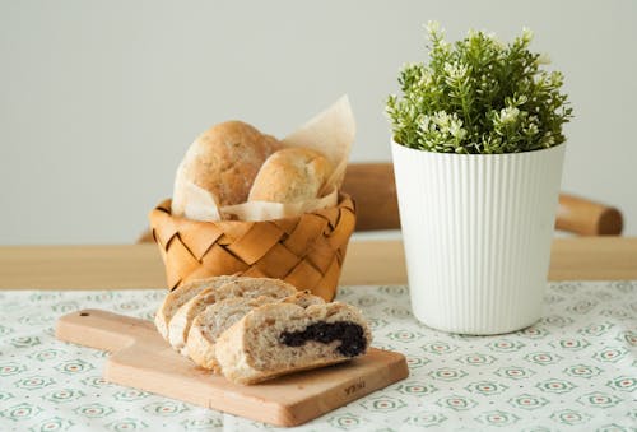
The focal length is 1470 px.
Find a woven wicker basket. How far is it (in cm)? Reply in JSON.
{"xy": [259, 247], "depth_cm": 116.5}
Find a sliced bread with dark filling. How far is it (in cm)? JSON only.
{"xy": [291, 340], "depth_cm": 104.8}
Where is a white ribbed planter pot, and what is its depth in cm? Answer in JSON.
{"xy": [478, 236], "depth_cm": 115.0}
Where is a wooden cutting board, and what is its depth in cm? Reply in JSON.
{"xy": [217, 391], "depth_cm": 102.8}
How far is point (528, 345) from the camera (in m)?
1.148
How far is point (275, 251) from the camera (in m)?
1.173
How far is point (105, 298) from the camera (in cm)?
129.0
